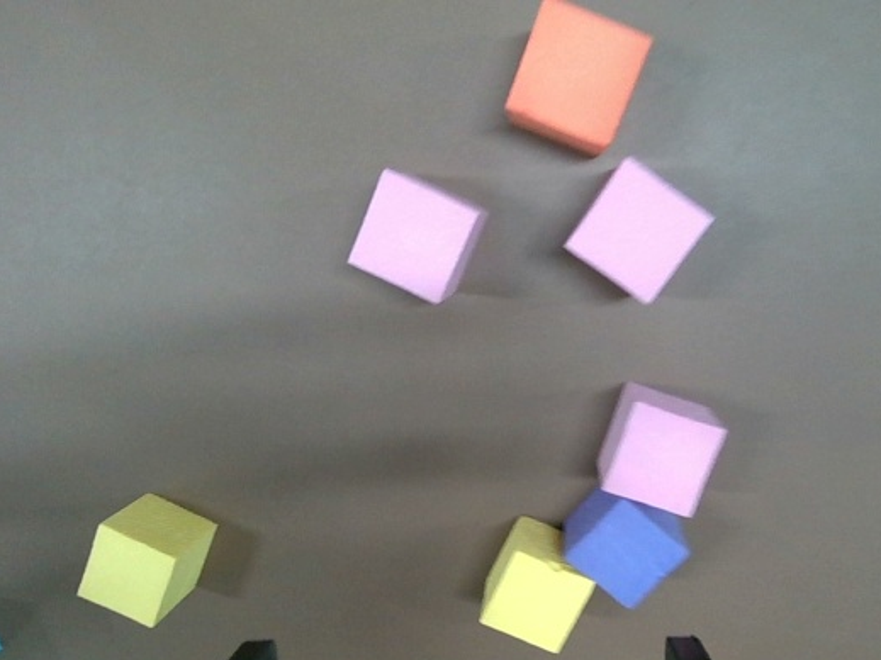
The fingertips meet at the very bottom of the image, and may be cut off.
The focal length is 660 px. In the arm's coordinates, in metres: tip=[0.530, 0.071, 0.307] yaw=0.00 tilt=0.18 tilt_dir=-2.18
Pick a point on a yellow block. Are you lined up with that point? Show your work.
Yellow block: at (533, 598)
Spot straight below the gripper: (541, 381)
Gap right in the picture ≈ -0.002 m
Gap up in the picture ≈ -0.139 m
Picture right, in the arm's axes = (cos(yaw), sin(yaw)) = (cos(0.00), sin(0.00)) = (1.000, 0.000)
Picture up, in the arm's axes = (-sin(yaw), cos(yaw)) = (0.000, 1.000)
Move = gap right × picture right + gap up × picture up = -0.002 × (1.000, 0.000) + (-0.139) × (0.000, 1.000) = (-0.002, -0.139) m
Target = tip + move = (0.530, 0.071) + (-0.002, -0.139) = (0.528, -0.068) m
Length of the move = √((-0.002)² + (-0.139)²) = 0.139 m
Lined up (within 0.02 m)? 0.139 ≥ 0.02, so no
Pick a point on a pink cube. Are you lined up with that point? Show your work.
Pink cube: at (666, 440)
Spot straight below the gripper: (541, 381)
Gap right in the picture ≈ 0.081 m
Gap up in the picture ≈ -0.024 m
Picture right, in the arm's axes = (cos(yaw), sin(yaw)) = (cos(0.00), sin(0.00)) = (1.000, 0.000)
Picture up, in the arm's axes = (-sin(yaw), cos(yaw)) = (0.000, 1.000)
Move = gap right × picture right + gap up × picture up = 0.081 × (1.000, 0.000) + (-0.024) × (0.000, 1.000) = (0.081, -0.024) m
Target = tip + move = (0.530, 0.071) + (0.081, -0.024) = (0.611, 0.047) m
Length of the move = √(0.081² + (-0.024)²) = 0.084 m
Lined up (within 0.02 m)? 0.084 ≥ 0.02, so no
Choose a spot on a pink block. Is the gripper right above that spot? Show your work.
Pink block: at (642, 228)
Spot straight below the gripper: (541, 381)
Gap right in the picture ≈ 0.061 m
Gap up in the picture ≈ 0.103 m
Picture right, in the arm's axes = (cos(yaw), sin(yaw)) = (cos(0.00), sin(0.00)) = (1.000, 0.000)
Picture up, in the arm's axes = (-sin(yaw), cos(yaw)) = (0.000, 1.000)
Move = gap right × picture right + gap up × picture up = 0.061 × (1.000, 0.000) + 0.103 × (0.000, 1.000) = (0.061, 0.103) m
Target = tip + move = (0.530, 0.071) + (0.061, 0.103) = (0.591, 0.174) m
Length of the move = √(0.061² + 0.103²) = 0.120 m
Lined up (within 0.02 m)? 0.120 ≥ 0.02, so no
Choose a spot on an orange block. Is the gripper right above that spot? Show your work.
Orange block: at (583, 60)
Spot straight below the gripper: (541, 381)
Gap right in the picture ≈ 0.026 m
Gap up in the picture ≈ 0.191 m
Picture right, in the arm's axes = (cos(yaw), sin(yaw)) = (cos(0.00), sin(0.00)) = (1.000, 0.000)
Picture up, in the arm's axes = (-sin(yaw), cos(yaw)) = (0.000, 1.000)
Move = gap right × picture right + gap up × picture up = 0.026 × (1.000, 0.000) + 0.191 × (0.000, 1.000) = (0.026, 0.191) m
Target = tip + move = (0.530, 0.071) + (0.026, 0.191) = (0.556, 0.262) m
Length of the move = √(0.026² + 0.191²) = 0.193 m
Lined up (within 0.02 m)? 0.193 ≥ 0.02, so no
